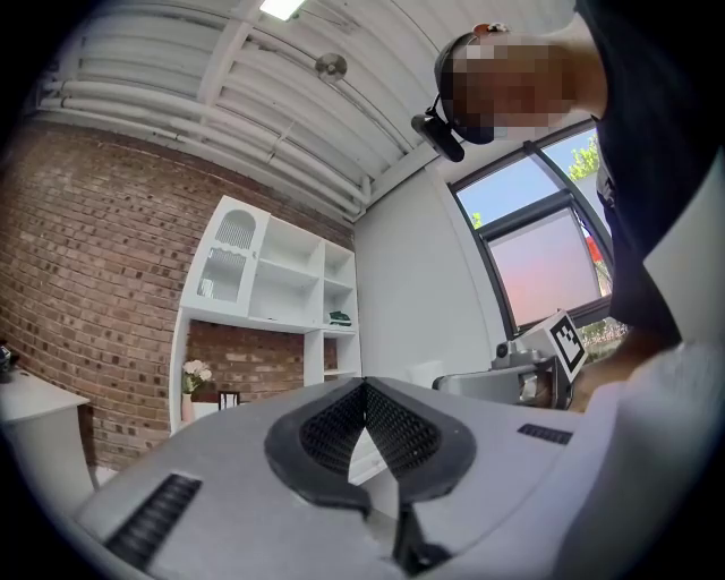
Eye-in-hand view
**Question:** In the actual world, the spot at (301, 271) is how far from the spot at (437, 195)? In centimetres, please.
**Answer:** 135.7

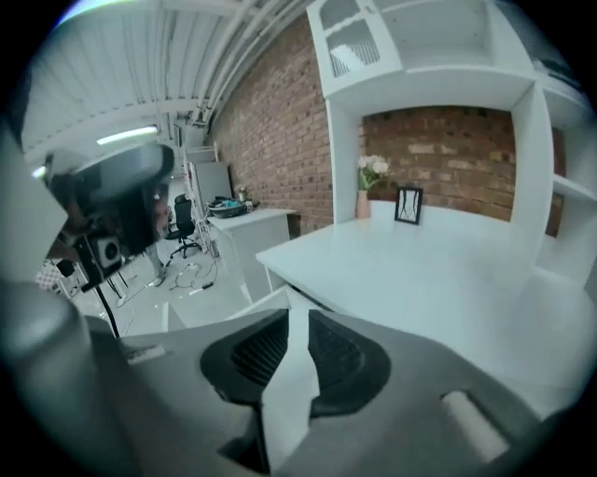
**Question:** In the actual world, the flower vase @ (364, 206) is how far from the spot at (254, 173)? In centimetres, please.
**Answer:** 150.8

